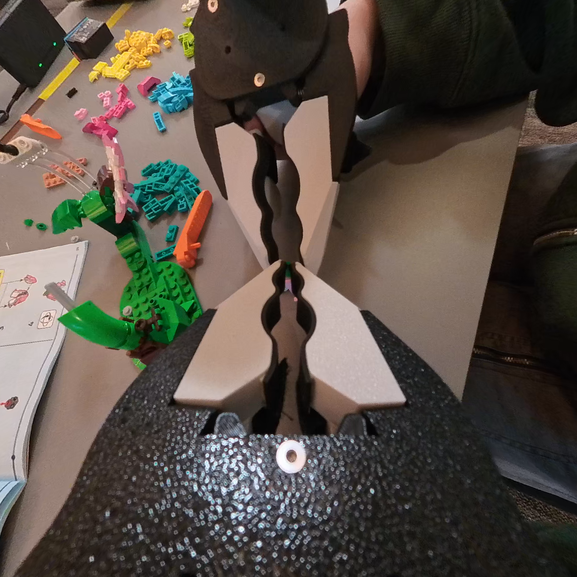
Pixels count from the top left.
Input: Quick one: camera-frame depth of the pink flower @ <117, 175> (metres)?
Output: Looks like 0.178 m.
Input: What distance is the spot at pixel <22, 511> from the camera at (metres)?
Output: 0.164 m.
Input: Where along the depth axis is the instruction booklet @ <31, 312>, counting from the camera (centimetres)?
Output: I'd estimate 22.0 cm.
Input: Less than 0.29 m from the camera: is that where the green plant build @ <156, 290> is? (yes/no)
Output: Yes
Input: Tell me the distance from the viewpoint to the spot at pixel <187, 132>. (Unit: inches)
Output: It's roughly 10.5 in from the lens.
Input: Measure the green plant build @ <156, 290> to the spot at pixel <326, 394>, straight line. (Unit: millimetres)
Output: Looks like 172 mm.
